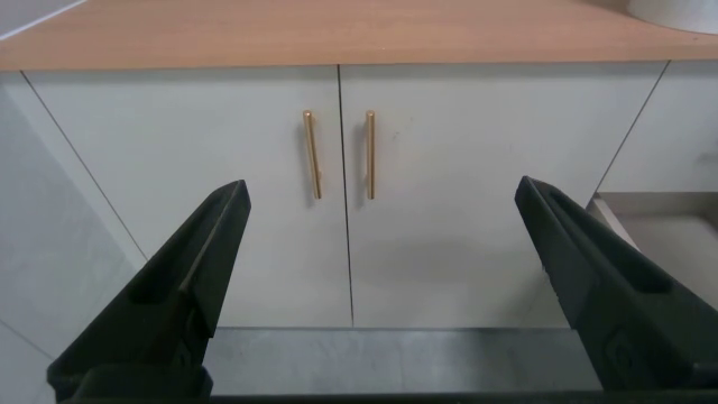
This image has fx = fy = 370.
[request] Which has more distance from the camera: the point at <163, 156> or the point at <195, 44>? Reply in plain English.
[reply] The point at <163, 156> is farther.
[request] Which has more distance from the camera: the point at <375, 47> or the white double cabinet doors @ <482, 202>? Reply in plain English.
[reply] The white double cabinet doors @ <482, 202> is farther.
[request] Which has more distance from the camera: the point at <160, 51> or the point at <337, 172>? Reply in plain English.
[reply] The point at <337, 172> is farther.
[request] please estimate depth for the point at <576, 153>
Measure in mm. Reply in plain English.
[reply] Around 524 millimeters.
[request] Give the depth of the point at <218, 21> relative to the camera. Measure in mm. Reply in plain English.
[reply] That's 464 millimeters.
